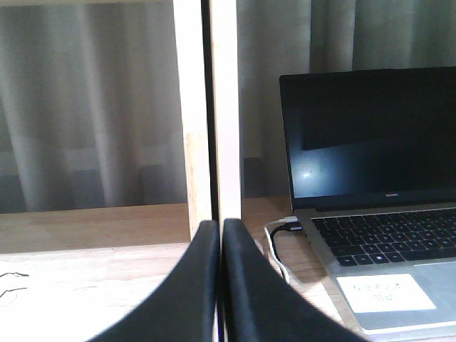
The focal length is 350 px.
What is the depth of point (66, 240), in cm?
49.6
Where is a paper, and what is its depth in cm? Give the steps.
Location: (390, 292)
Edge pixels: (345, 295), (423, 291)
Apparent size = sqrt((423 - 345)^2 + (295 - 291)^2) = 78 px
True size ≈ 8.0 cm
Depth = focal length * true size / apparent size = 350 * 8.0 / 78 = 35.9 cm
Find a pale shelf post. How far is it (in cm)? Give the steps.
Location: (189, 100)
Edge pixels: (182, 118), (206, 116)
Apparent size = sqrt((206 - 182)^2 + (118 - 116)^2) = 24 px
True size ≈ 1.8 cm
Depth = focal length * true size / apparent size = 350 * 1.8 / 24 = 26.2 cm
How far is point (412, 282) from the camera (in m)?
0.371
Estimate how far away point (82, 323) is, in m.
0.348
